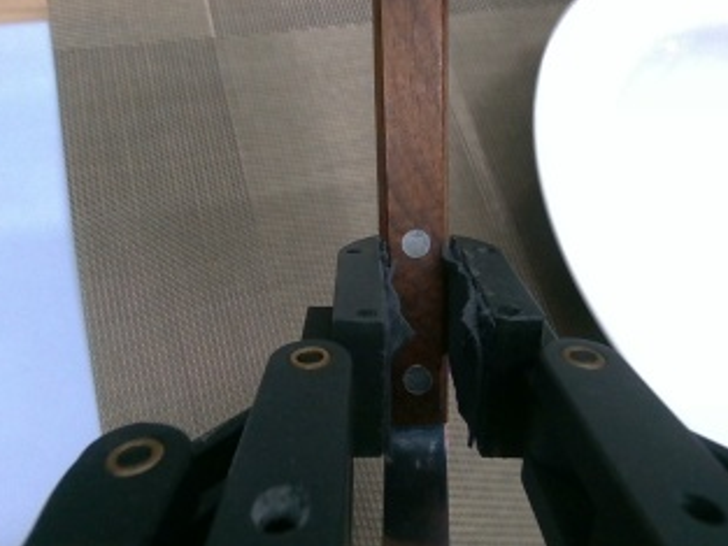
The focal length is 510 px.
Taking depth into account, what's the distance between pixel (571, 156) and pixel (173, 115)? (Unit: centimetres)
Just about 13.6 cm.
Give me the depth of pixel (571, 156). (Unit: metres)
I'd estimate 0.159 m.
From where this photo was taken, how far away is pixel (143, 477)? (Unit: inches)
2.1 in, roughly.
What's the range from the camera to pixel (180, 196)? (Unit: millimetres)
Looks like 170 mm.
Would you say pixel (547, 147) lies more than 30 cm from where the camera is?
no
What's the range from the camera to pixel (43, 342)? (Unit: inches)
Its depth is about 5.9 in.
